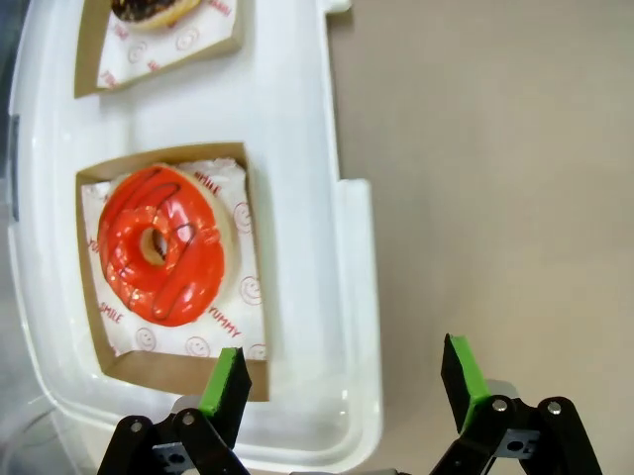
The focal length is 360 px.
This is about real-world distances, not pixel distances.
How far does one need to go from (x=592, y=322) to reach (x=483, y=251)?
97mm

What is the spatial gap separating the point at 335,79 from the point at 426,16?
0.072 m

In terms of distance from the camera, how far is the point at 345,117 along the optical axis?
19.9cm

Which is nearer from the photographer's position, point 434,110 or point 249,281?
point 434,110

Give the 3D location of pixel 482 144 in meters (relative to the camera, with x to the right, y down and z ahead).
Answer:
(0.095, -0.056, 0.186)

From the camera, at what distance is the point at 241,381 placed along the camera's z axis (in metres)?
0.124

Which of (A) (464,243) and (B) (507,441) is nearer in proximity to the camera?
(B) (507,441)

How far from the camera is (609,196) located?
0.566 ft

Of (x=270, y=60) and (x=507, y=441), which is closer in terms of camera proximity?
(x=507, y=441)

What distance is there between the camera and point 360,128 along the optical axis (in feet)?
0.651

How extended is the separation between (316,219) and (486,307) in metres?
0.114

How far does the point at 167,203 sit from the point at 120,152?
3.49 inches

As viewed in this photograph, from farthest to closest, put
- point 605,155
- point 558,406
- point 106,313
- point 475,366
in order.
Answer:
point 106,313
point 605,155
point 475,366
point 558,406

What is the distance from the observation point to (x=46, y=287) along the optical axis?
0.256 m

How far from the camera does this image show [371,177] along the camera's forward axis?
0.200 m

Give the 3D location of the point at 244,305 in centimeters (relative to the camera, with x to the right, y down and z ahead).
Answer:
(-4.5, 3.8, 21.5)

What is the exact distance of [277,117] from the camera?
201mm

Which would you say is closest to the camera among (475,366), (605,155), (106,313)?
(475,366)

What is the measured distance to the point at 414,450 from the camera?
8.35 inches

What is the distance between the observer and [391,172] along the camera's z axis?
19.8 cm

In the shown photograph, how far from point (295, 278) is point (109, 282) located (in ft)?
0.382

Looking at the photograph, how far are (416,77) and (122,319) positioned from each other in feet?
0.830

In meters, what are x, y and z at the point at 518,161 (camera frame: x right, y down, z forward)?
(0.117, -0.047, 0.183)
